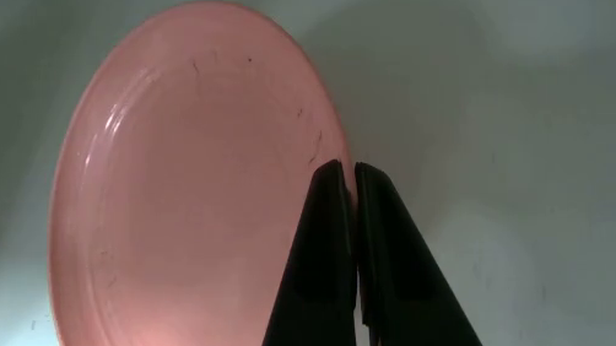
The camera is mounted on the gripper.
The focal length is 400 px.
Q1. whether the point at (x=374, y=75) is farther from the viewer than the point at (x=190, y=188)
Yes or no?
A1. yes

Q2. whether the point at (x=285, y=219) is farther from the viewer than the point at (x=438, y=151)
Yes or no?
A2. no

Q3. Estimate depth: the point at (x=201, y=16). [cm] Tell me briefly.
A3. Roughly 14.7 cm.

